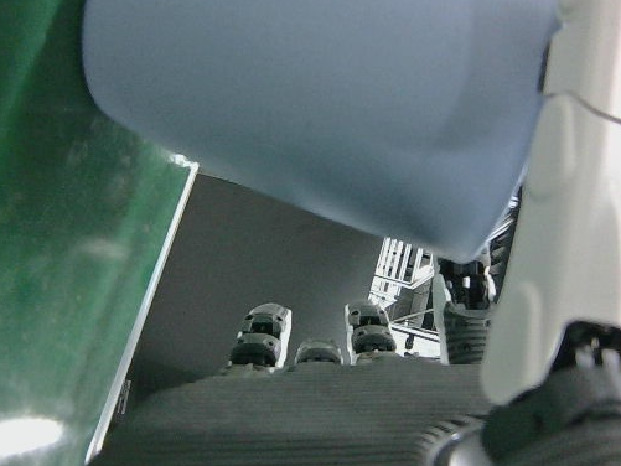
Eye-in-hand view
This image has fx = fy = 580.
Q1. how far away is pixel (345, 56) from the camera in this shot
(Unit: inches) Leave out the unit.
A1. 4.1

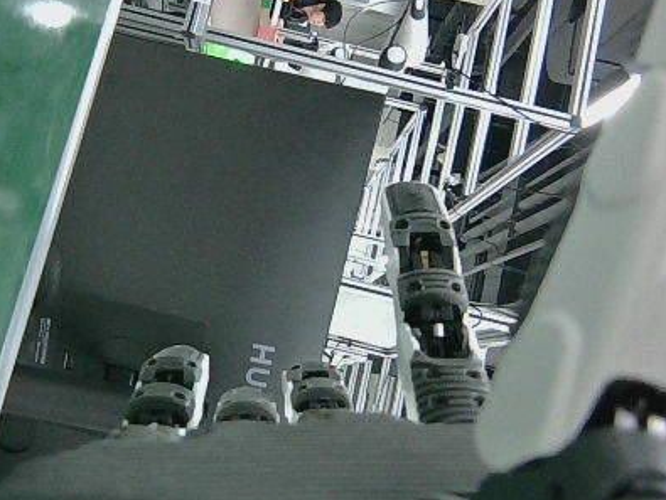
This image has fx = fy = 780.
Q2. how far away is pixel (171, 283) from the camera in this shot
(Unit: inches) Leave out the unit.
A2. 24.6

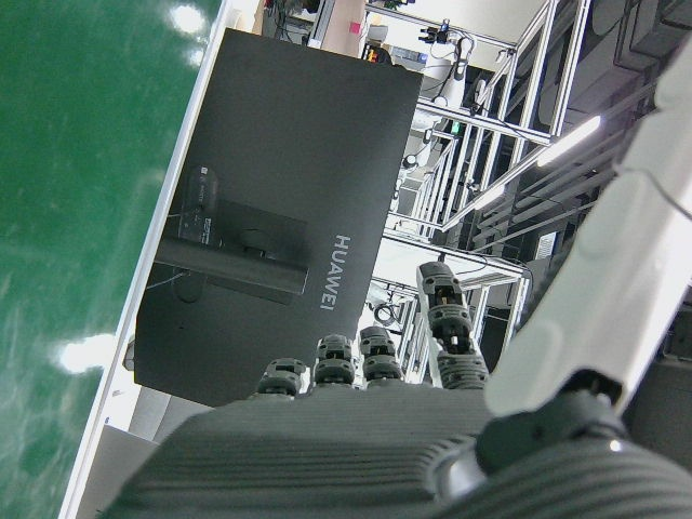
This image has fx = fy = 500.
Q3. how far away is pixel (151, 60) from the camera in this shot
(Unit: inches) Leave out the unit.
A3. 8.0

